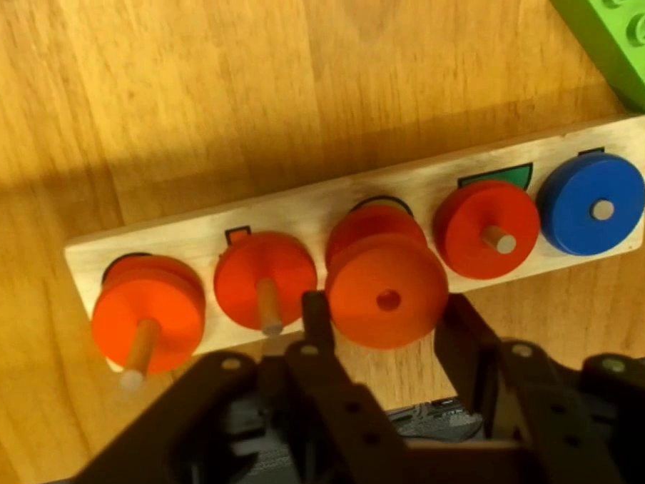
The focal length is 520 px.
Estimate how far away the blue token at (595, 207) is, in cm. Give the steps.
True span ≈ 3.6 cm
Edges: (556, 168), (626, 238)
Apparent span = √((626 − 556)² + (238 − 168)²) = 99 px
Distance from the camera = focal length × true span ÷ apparent span = 520 × 3.6 ÷ 99 = 18.9 cm
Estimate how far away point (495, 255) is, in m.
0.181
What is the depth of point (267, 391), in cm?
11.8
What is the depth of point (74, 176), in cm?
18.2
